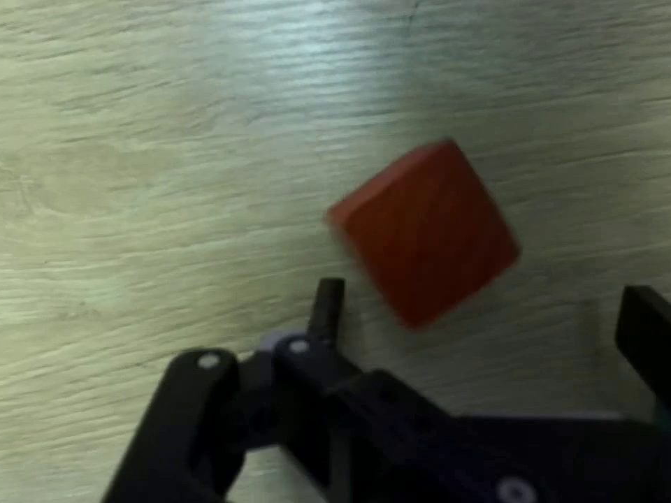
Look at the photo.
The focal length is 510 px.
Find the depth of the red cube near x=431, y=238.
150 millimeters

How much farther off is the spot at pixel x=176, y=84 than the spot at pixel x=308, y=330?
39 millimeters

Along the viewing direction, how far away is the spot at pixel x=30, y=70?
174 millimeters

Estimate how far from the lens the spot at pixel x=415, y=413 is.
90 millimeters

